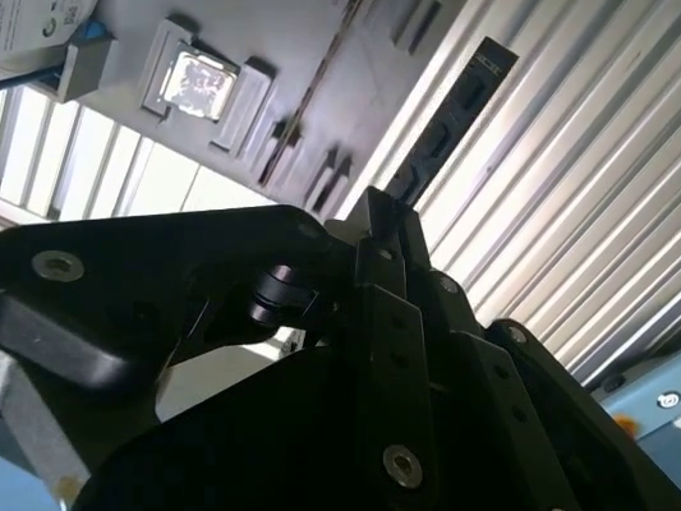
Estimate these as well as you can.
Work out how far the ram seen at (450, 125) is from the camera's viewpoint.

13.8 cm, roughly.

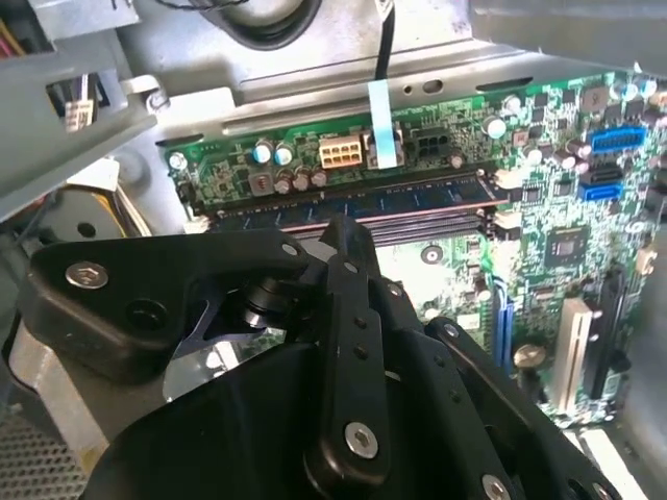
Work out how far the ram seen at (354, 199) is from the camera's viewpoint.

19.0 cm, roughly.

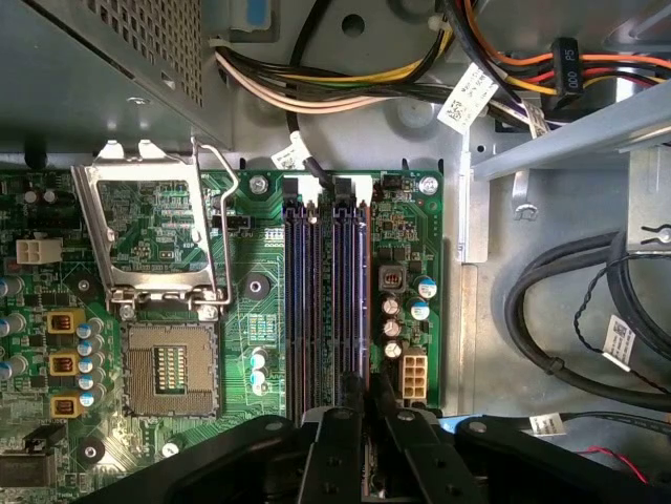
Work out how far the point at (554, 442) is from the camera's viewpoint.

19.6 cm, roughly.

